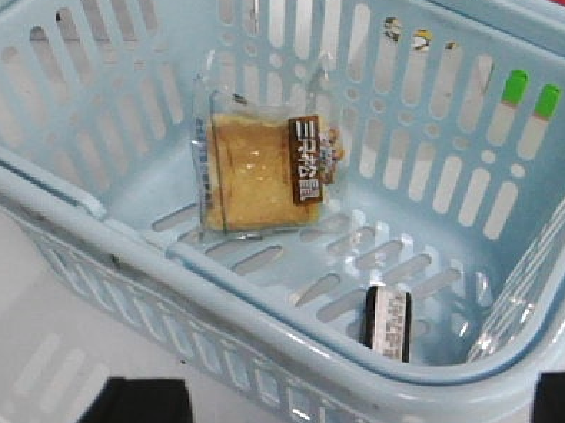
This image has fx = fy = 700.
### the spot at (50,20) further from lens than the spot at (286,296)
Return a boolean.
False

### Say the depth of the spot at (288,77).
About 0.464 m

### What is the distance between the spot at (481,123) and the spot at (469,216), measured point to point?
About 0.077 m

### The spot at (481,123) is how far from the camera?
About 0.395 m

